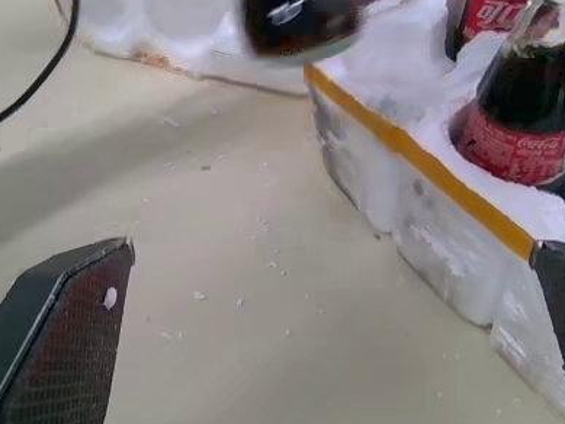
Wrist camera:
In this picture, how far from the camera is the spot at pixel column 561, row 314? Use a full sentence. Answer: Relative to the camera, the spot at pixel column 561, row 314 sits at a depth of 3.8 in.
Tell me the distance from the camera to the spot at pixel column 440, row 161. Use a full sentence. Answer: Along the camera's viewing axis, the spot at pixel column 440, row 161 is 10.5 in out.
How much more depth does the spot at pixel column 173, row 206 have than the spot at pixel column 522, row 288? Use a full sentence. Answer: The extra depth of the spot at pixel column 173, row 206 over the spot at pixel column 522, row 288 is 5.3 in.
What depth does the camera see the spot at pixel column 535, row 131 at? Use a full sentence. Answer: Judging by eye, the spot at pixel column 535, row 131 is 9.9 in from the camera.
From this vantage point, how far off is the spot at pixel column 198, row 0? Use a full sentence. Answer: From where the picture was taken, the spot at pixel column 198, row 0 is about 17.7 in away.
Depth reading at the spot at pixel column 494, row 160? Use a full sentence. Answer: Relative to the camera, the spot at pixel column 494, row 160 sits at a depth of 10.5 in.
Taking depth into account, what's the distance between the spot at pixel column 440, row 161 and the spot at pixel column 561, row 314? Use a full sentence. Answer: The spot at pixel column 440, row 161 and the spot at pixel column 561, row 314 sit about 7.0 in from each other.
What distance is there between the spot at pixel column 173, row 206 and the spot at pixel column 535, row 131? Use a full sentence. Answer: A string stretched from the spot at pixel column 173, row 206 to the spot at pixel column 535, row 131 would measure 9.1 in.
